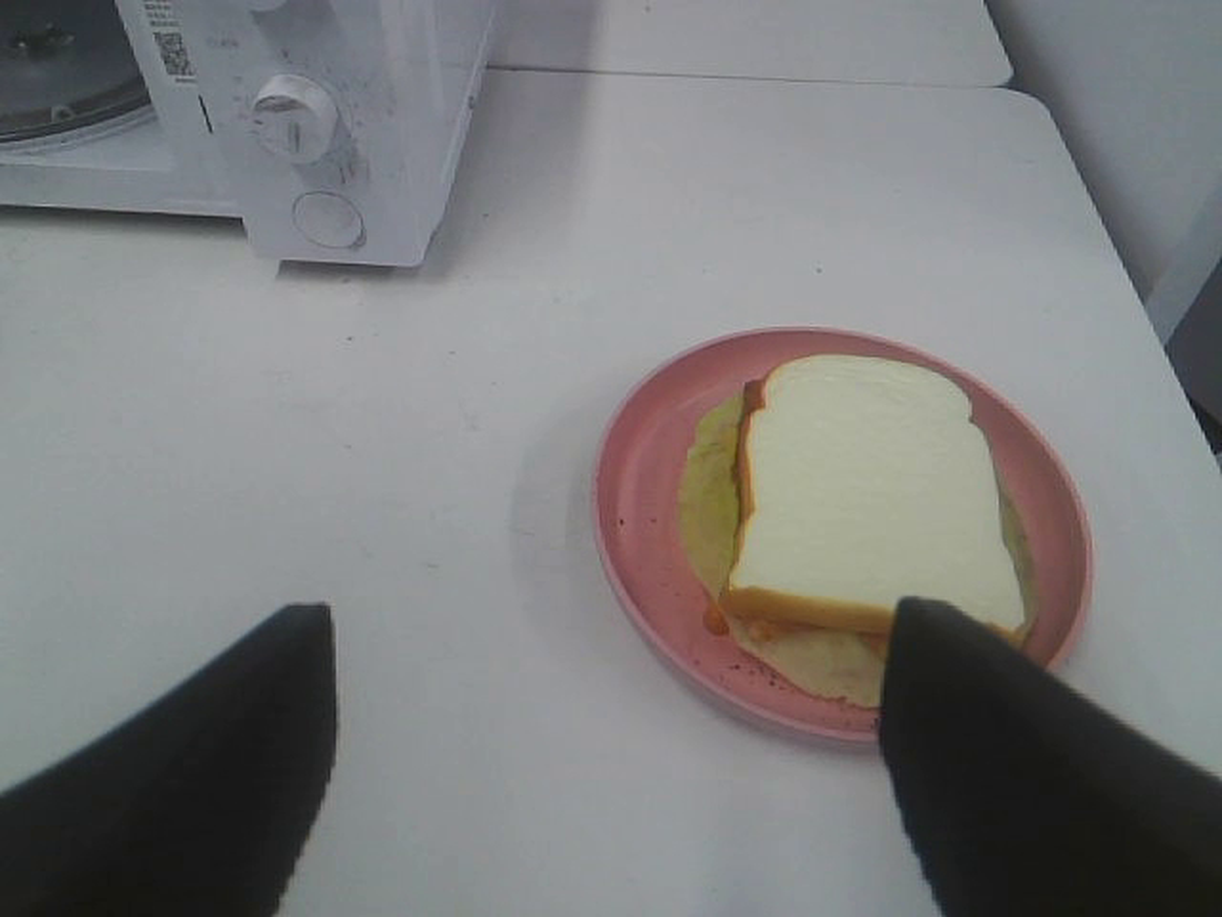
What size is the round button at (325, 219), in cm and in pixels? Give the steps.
Real size ≈ 3.5 cm
Edges: (294, 219), (361, 219)
Size in the image = 361 - 294 = 67 px
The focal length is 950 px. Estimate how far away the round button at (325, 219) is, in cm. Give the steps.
Depth = focal length × real size / size in the image = 950 × 3.5 / 67 = 49.6 cm
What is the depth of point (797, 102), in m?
0.680
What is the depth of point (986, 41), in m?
0.744
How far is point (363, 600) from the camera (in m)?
0.402
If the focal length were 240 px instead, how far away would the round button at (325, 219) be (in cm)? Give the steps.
Depth = focal length × real size / size in the image = 240 × 3.5 / 67 = 12.5 cm
